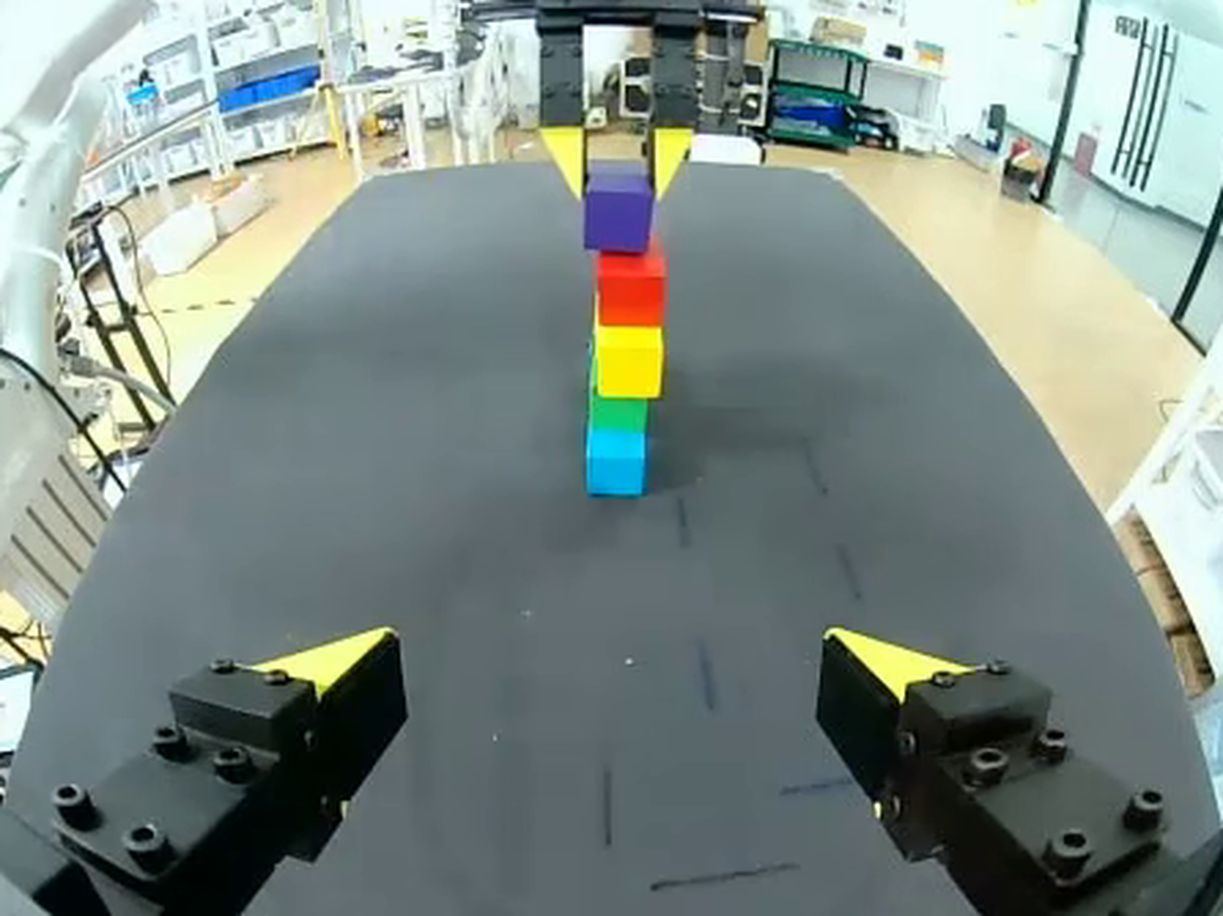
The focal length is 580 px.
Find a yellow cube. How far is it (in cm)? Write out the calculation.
Position in the image: (629, 352)
Edge pixels: (629, 327), (629, 396)
Size in pixels = 396 - 327 = 69 px
Physical size ≈ 3.2 cm
Distance = focal length × physical size / size in pixels = 580 × 3.2 / 69 = 26.9 cm
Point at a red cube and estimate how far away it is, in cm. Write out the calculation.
Position in the image: (629, 278)
Edge pixels: (630, 256), (630, 324)
Size in pixels = 324 - 256 = 68 px
Physical size ≈ 3.2 cm
Distance = focal length × physical size / size in pixels = 580 × 3.2 / 68 = 27.3 cm
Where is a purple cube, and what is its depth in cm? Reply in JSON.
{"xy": [618, 193], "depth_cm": 24.2}
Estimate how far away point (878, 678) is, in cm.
7.9
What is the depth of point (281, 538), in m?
0.280
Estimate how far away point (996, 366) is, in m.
0.421
